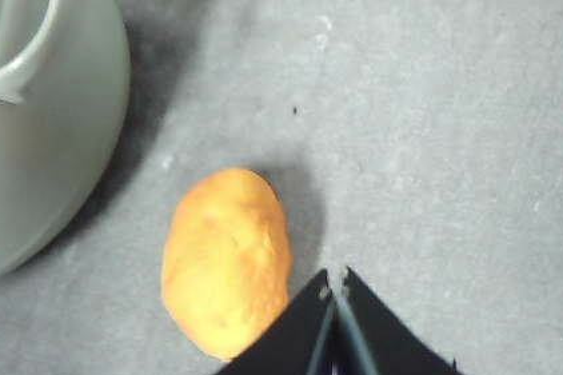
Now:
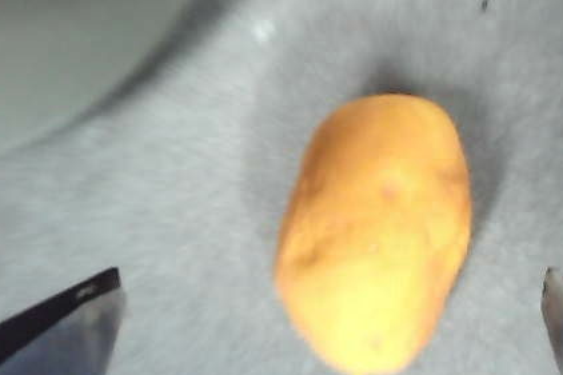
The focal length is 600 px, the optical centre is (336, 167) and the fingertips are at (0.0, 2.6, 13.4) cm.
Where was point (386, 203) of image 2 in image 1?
[207, 228]
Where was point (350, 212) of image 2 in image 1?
[188, 239]
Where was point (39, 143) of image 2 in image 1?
[40, 269]
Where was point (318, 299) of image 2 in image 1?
[177, 297]
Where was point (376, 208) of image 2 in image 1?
[202, 233]
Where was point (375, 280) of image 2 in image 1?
[207, 276]
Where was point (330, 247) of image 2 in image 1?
[179, 263]
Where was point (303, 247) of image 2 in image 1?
[168, 271]
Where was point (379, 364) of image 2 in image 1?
[230, 339]
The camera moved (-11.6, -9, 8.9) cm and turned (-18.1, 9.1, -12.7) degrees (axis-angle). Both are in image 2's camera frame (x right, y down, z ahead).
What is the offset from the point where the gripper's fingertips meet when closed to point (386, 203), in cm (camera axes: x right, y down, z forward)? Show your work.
Same point in image 1: (207, 228)
Lens distortion: small
With the camera's turn undone = (207, 228) rotated by (18.1, -9.1, 12.7) degrees = (109, -8)
Disparity in x = 109 − 386 = -277 px
Pixels from centre = 109 − 336 = -227 px
Depth = (focal length × move right − pixels from centre × move ahead) / disparity = (600 × (-11.6) − (-227) × 8.9) / (-277) = (-6960 − (-2020.3)) / (-277) = -4939.7 / (-277) = 17.8 cm
Right of the camera = (x − centre x) × depth / focal length = (386 − 336) × 17.8 / 600 = 1.5 cm
Down from the camera = (y − centre y) × depth / focal length = (203 − 167) × 17.8 / 600 = 1.1 cm
Offset = (right, down, depth) − fingertips = (1.5, 1.1, 17.8) − (0.0, 2.6, 13.4) = (1.5, -1.5, 4.4) cm
Would the fingertips close on that exact spot? no
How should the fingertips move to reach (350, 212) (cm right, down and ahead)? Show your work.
Same point in image 1: (188, 239)
Lens distortion: small
With the camera's turn undone = (188, 239) rotated by (18.1, -9.1, 12.7) degrees = (86, -1)
Disparity in x = 86 − 350 = -264 px
Pixels from centre = 86 − 336 = -250 px
Depth = (focal length × move right − pixels from centre × move ahead) / disparity = (600 × (-11.6) − (-250) × 8.9) / (-264) = (-6960 − (-2225)) / (-264) = -4735 / (-264) = 17.9 cm
Right of the camera = (x − centre x) × depth / focal length = (350 − 336) × 17.9 / 600 = 0.4 cm
Down from the camera = (y − centre y) × depth / focal length = (212 − 167) × 17.9 / 600 = 1.3 cm
Offset = (right, down, depth) − fingertips = (0.4, 1.3, 17.9) − (0.0, 2.6, 13.4) = (0.4, -1.3, 4.5) cm
Would the fingertips close on that exact spot? no
